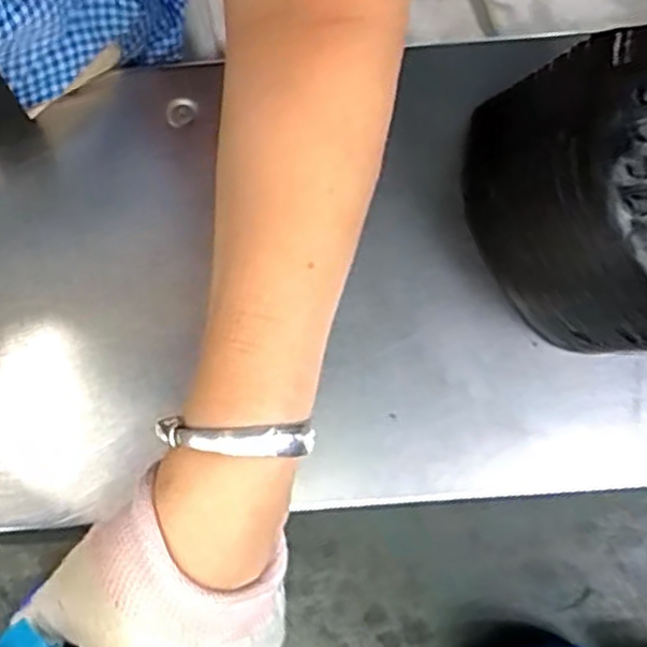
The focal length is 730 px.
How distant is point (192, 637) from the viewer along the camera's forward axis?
0.846ft

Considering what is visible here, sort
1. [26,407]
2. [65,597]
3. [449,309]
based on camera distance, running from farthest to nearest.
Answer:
1. [449,309]
2. [26,407]
3. [65,597]

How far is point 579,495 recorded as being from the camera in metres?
0.410

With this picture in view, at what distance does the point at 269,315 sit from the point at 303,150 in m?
0.063

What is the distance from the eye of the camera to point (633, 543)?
41.9cm

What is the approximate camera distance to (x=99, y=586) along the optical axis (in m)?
0.263

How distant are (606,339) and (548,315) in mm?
31

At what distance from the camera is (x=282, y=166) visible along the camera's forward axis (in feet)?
0.874

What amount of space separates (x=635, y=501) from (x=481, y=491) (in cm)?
7.9

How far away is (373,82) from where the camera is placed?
0.281 m

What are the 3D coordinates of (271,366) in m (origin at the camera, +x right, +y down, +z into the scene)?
(-0.020, 0.014, 0.259)

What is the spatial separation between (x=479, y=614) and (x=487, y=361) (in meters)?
0.124

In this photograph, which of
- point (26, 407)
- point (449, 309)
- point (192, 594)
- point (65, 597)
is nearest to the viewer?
point (192, 594)

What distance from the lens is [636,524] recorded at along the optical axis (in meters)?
0.419

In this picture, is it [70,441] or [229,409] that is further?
[70,441]

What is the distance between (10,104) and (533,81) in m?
0.238

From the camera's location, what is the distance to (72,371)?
354 millimetres

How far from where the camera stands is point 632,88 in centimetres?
30.5

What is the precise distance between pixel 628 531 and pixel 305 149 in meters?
0.263

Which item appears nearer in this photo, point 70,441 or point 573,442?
point 70,441

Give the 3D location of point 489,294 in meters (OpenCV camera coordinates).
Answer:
(0.077, -0.018, 0.393)

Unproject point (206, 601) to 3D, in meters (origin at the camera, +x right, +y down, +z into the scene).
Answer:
(-0.041, 0.089, 0.252)

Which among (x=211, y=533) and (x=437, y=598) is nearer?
(x=211, y=533)
